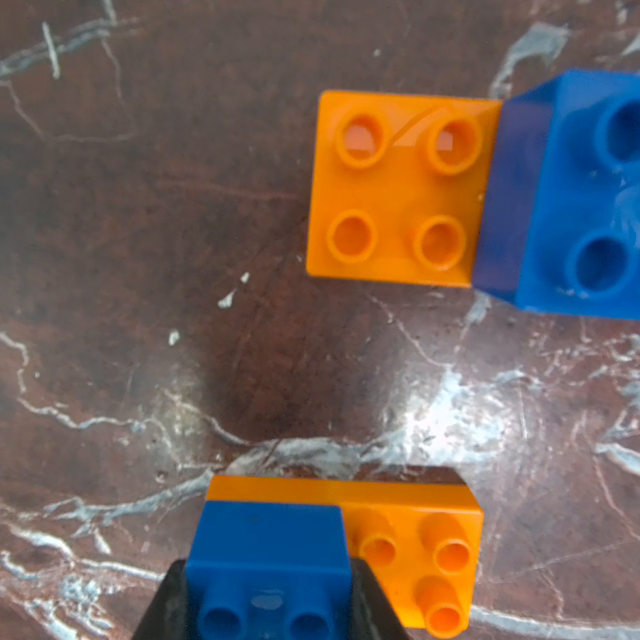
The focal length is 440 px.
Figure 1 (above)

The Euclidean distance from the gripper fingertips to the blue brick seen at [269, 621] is 13 mm.
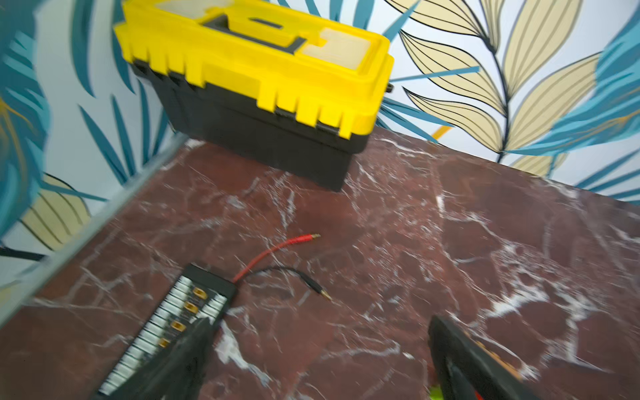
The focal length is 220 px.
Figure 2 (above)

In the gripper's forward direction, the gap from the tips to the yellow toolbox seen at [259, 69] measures 235 mm.
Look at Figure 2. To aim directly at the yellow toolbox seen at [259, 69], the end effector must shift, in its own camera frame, up.
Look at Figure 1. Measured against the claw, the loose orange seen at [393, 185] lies right.
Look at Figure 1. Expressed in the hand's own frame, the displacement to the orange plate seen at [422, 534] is 35 mm right, 6 mm up and 5 mm forward.
